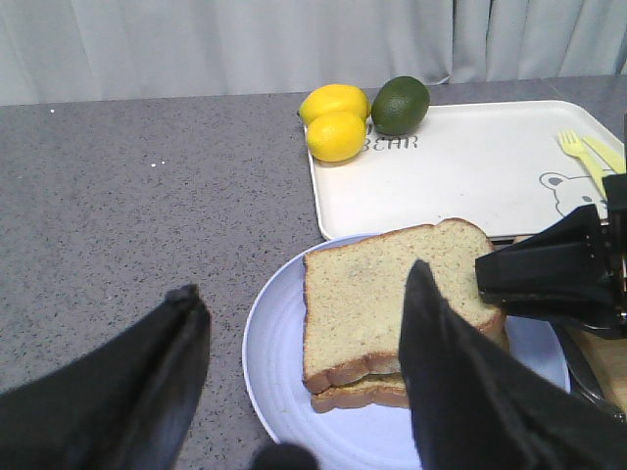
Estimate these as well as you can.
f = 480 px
[INFO] camera-to-surface at (247, 157) distance: 588 millimeters
[INFO] true distance the surface at (247, 157) to the surface at (562, 75): 526 millimeters
[INFO] distance from camera to the surface at (7, 277): 437 millimeters
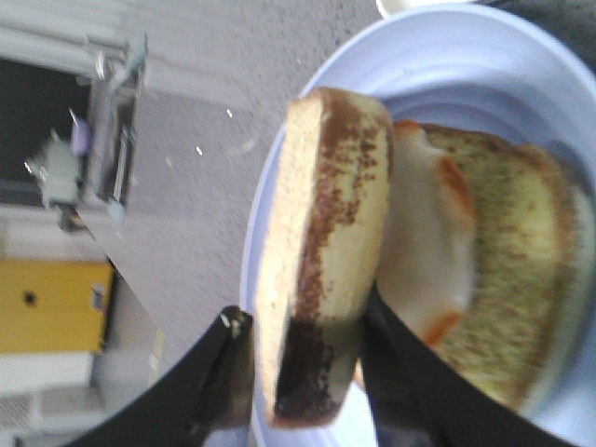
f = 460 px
[INFO] camera-to-surface at (450, 153) distance: 157 millimeters
[INFO] true distance the surface at (264, 185) to the surface at (198, 55): 345 millimeters
[INFO] distance from camera to the surface at (362, 154): 101 millimeters
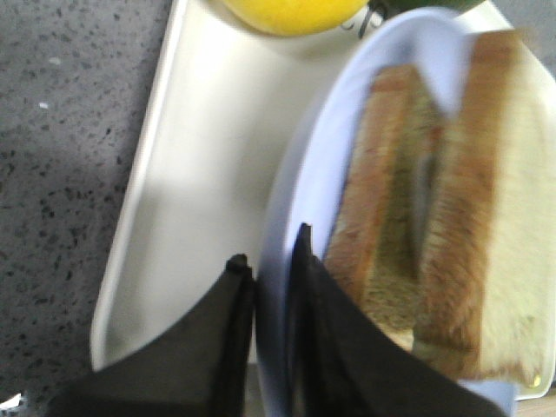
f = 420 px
[INFO] camera-to-surface at (371, 356) distance: 72 millimeters
[INFO] true distance the surface at (20, 86) to the surface at (199, 281): 85 millimeters
[INFO] distance from camera to the surface at (155, 148): 148 millimeters
